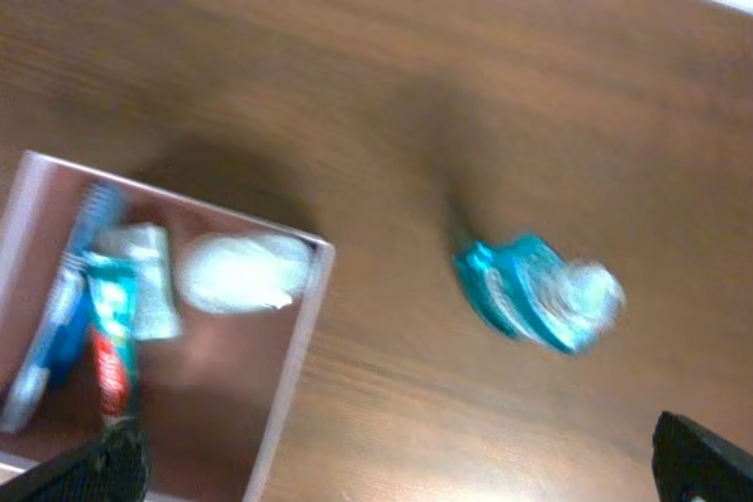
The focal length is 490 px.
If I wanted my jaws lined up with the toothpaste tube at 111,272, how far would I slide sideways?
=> Looks like 191 millimetres left.
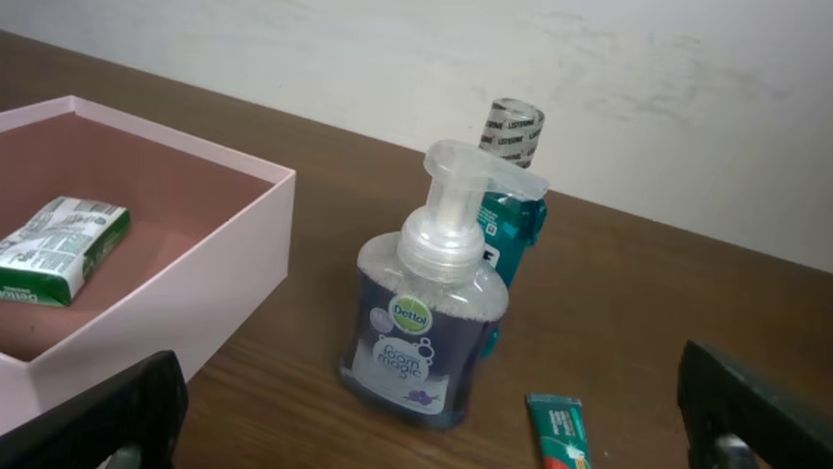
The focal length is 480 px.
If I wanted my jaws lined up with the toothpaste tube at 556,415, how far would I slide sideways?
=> Looks like 88 millimetres right.
